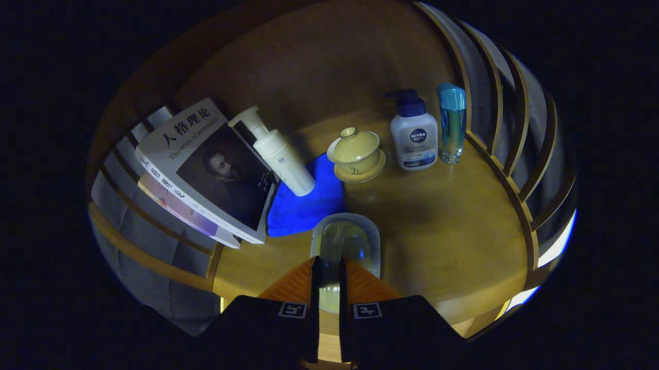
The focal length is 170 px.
How much distance separates the camera from the spot at (301, 136)?
Answer:
Its depth is about 0.301 m.
Please report the distance between the lens and the spot at (193, 191).
Answer:
0.159 m from the camera.
Please report the distance between the lens and the spot at (446, 291).
Answer:
I'd say 0.120 m.
From the spot at (322, 122), how far is the spot at (446, 291)?
Answer:
Roughly 0.337 m.
Next: the spot at (415, 181) or the spot at (322, 122), which is closer to the camera?
Answer:
The spot at (415, 181) is closer to the camera.
